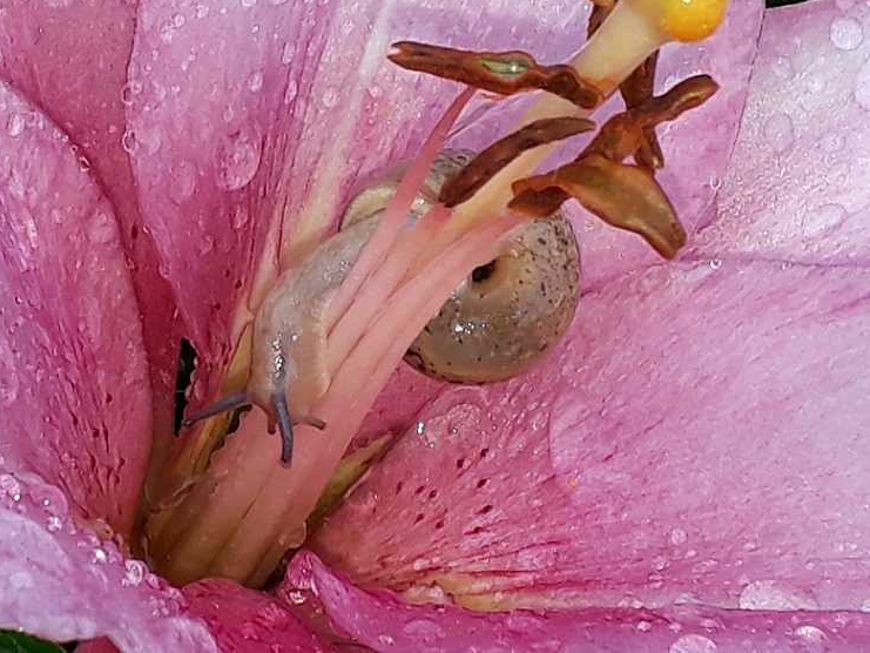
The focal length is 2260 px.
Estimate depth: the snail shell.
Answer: Approximately 170 millimeters.
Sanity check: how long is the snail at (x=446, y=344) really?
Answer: Approximately 32 millimeters.
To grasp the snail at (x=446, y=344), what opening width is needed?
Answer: Approximately 15 millimeters.
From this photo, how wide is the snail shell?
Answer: Approximately 18 millimeters.
